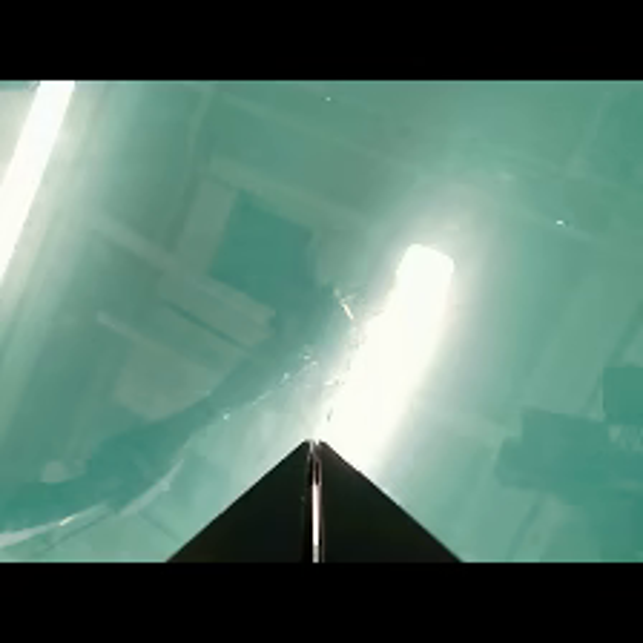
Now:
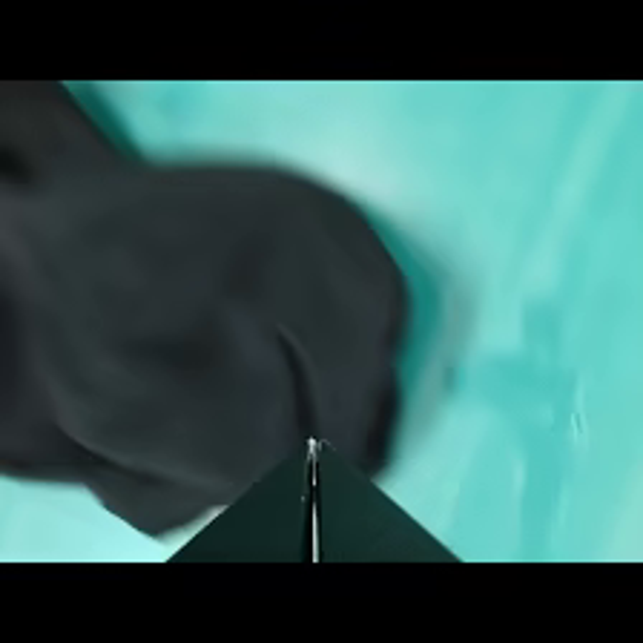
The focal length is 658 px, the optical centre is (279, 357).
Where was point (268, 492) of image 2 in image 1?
on the gripper
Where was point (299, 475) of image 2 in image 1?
on the gripper
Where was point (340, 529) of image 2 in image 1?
on the gripper
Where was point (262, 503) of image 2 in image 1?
on the gripper
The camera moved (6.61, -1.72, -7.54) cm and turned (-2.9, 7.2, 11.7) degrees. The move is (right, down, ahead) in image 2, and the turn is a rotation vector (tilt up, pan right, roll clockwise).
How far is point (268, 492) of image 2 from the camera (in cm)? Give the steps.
Same point in image 1: it moves with the camera, so can't triangulate
Estimated depth ≈ 13.2 cm
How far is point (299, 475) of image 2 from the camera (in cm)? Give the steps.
Same point in image 1: it moves with the camera, so can't triangulate
Estimated depth ≈ 14.1 cm
